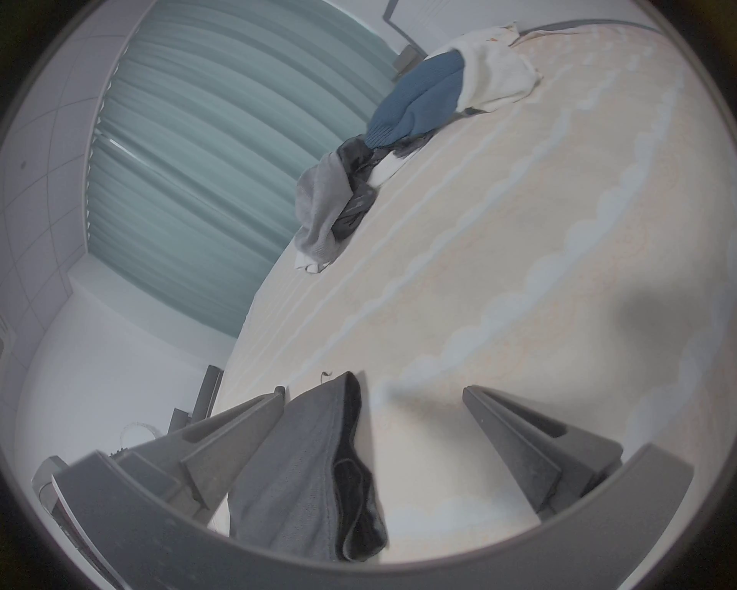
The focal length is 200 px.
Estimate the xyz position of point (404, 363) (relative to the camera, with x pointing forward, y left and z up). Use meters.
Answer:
(0.121, -0.023, -0.043)

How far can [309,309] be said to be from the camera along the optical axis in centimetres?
29.8

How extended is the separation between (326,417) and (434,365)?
82 millimetres

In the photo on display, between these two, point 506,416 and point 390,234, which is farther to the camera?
point 390,234

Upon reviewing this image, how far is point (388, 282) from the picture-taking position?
17.6 centimetres

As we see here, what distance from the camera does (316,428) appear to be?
121 millimetres

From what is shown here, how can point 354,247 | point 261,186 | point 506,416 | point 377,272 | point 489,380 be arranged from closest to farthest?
point 506,416, point 489,380, point 377,272, point 354,247, point 261,186

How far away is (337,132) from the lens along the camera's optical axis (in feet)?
3.545

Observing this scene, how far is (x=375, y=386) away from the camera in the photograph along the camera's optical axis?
12.9cm

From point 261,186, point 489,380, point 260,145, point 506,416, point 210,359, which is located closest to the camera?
point 506,416

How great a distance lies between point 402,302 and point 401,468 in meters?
0.109

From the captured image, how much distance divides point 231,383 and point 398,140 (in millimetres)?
889

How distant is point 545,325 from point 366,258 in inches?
7.54

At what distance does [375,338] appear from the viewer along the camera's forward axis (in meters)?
0.153

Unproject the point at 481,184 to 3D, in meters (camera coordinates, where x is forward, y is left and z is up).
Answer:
(0.138, -0.094, 0.092)

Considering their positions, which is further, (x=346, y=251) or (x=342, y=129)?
(x=342, y=129)

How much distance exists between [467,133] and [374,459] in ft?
1.121

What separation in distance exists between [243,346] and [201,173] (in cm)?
139.0

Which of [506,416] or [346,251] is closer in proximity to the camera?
[506,416]

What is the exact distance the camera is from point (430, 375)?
0.339ft

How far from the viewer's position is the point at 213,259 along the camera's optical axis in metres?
1.559

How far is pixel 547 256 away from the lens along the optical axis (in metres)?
0.078

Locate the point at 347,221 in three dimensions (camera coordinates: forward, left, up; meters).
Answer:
(0.314, 0.034, 0.122)
